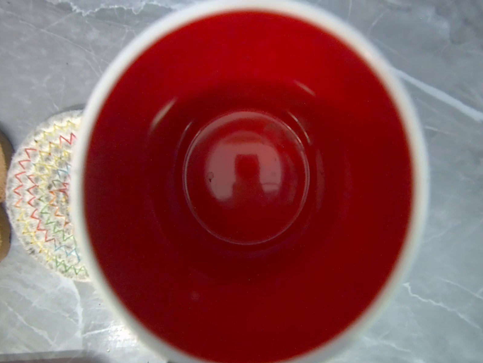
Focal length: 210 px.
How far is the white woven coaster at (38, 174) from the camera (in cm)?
13.0
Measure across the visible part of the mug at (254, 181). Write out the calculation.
Actual span ≈ 8.2 cm
Opposite edges: (71, 184), (428, 180)
Span in pixels = √((428 − 71)² + (184 − 180)²) = 357 px
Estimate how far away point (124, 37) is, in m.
0.134
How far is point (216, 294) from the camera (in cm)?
7.5
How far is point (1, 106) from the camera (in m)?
0.140
